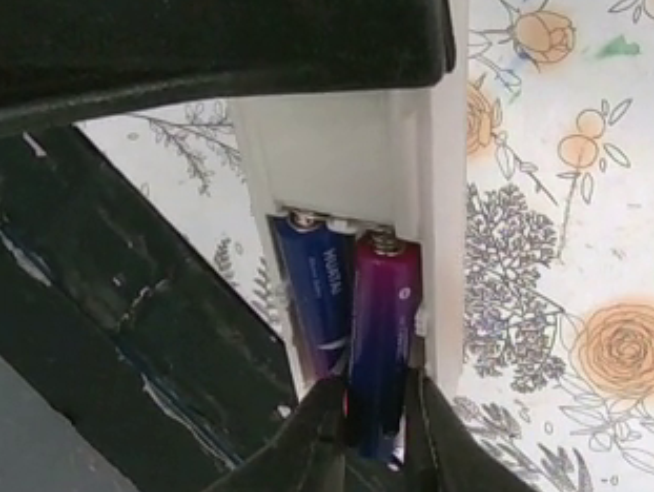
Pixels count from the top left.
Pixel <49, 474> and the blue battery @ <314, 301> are 33.2 centimeters apart.
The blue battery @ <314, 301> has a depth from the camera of 13.3 centimeters.
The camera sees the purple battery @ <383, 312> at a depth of 12.8 centimeters.
